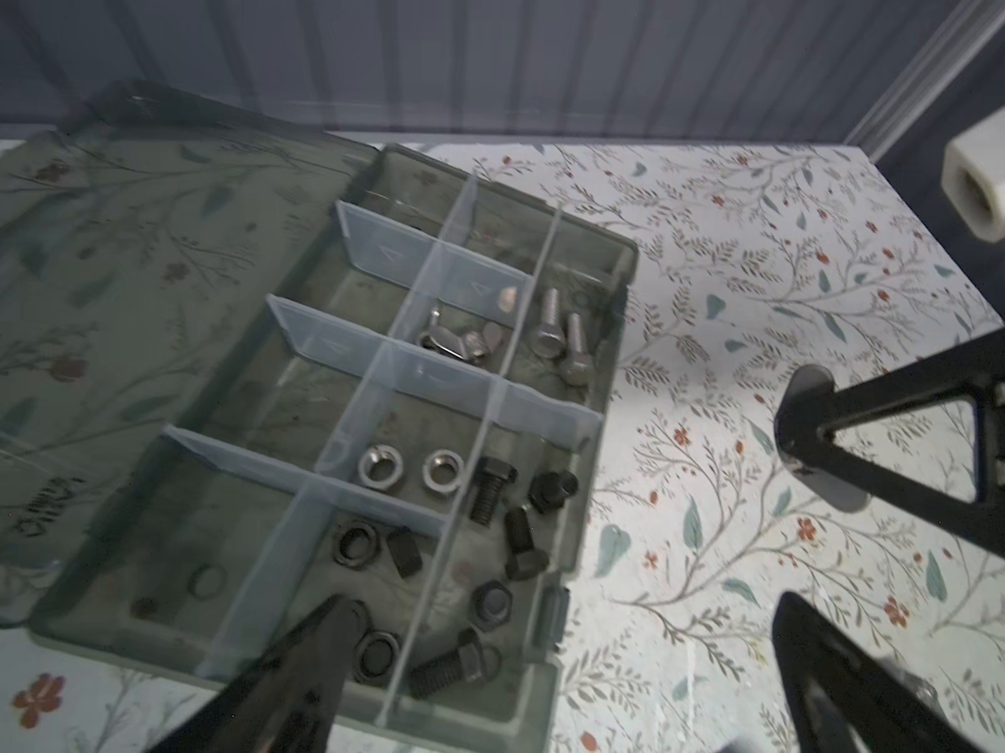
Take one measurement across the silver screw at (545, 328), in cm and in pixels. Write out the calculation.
Real span ~ 4.6 cm
Edge pixels: (541, 296), (549, 358)
Apparent span = sqrt((549 - 541)**2 + (358 - 296)**2) = 63 px
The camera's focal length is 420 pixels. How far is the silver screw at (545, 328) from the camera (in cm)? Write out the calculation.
Distance from the camera = focal length * real span / apparent span = 420 * 4.6 / 63 = 30.7 cm
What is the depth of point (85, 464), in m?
0.214
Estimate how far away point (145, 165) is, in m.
0.299
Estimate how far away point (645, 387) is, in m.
0.324
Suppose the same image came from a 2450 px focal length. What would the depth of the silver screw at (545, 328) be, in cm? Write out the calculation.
Distance from the camera = focal length * real span / apparent span = 2450 * 4.6 / 63 = 178.9 cm
